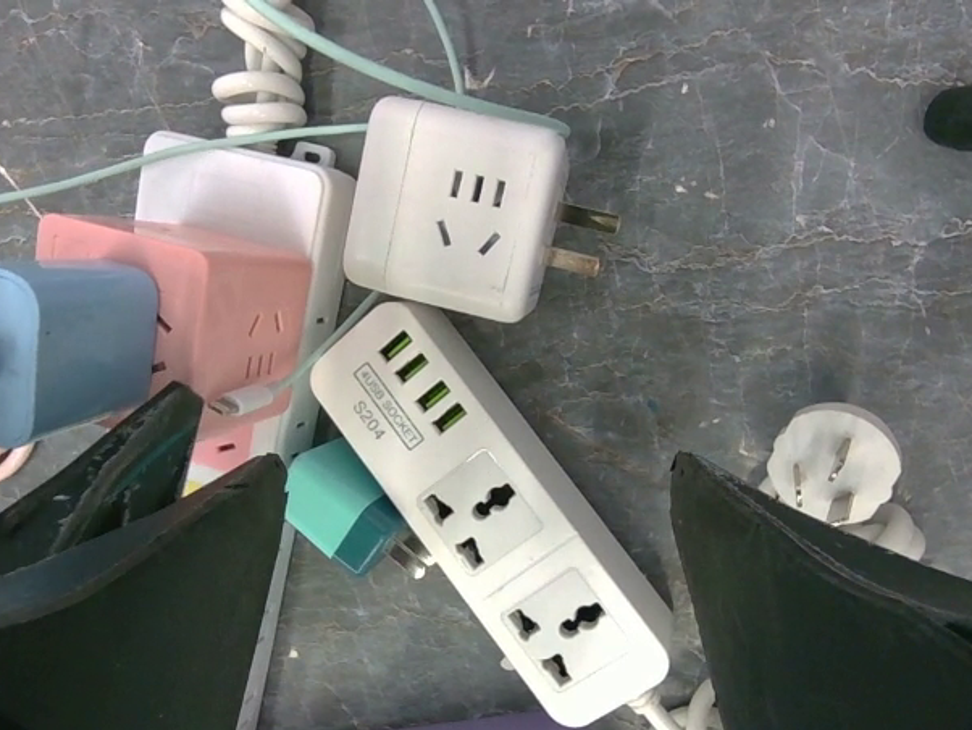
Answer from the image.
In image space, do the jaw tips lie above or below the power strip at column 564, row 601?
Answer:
Above
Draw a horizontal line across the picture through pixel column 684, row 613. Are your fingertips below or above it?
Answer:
Above
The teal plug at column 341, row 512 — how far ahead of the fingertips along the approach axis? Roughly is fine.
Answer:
4 centimetres
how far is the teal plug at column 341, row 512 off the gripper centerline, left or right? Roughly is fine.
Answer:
5 centimetres to the left
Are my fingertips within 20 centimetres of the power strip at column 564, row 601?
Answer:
Yes
